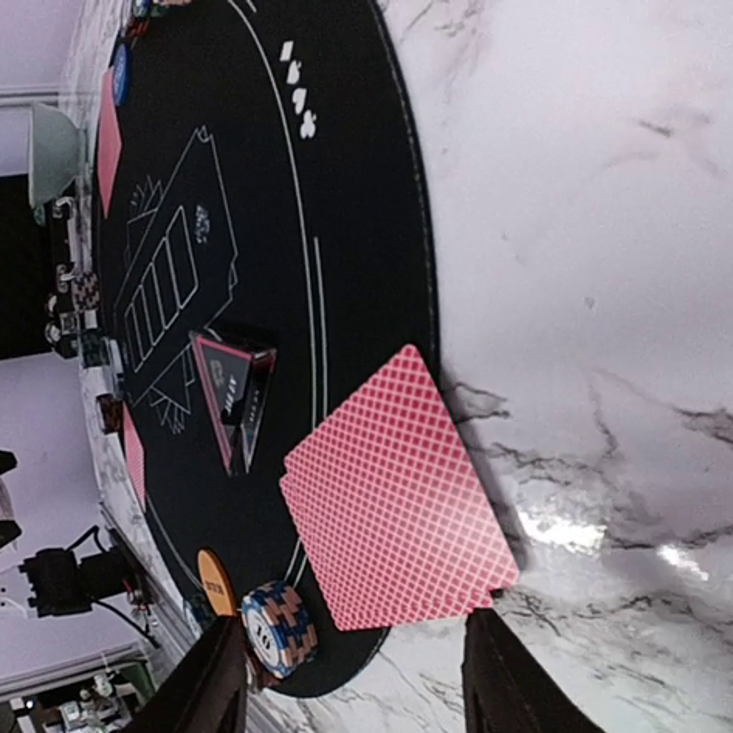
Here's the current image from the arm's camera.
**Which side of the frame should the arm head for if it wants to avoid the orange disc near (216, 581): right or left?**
right

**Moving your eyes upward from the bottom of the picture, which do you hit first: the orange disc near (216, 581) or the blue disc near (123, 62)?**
the orange disc

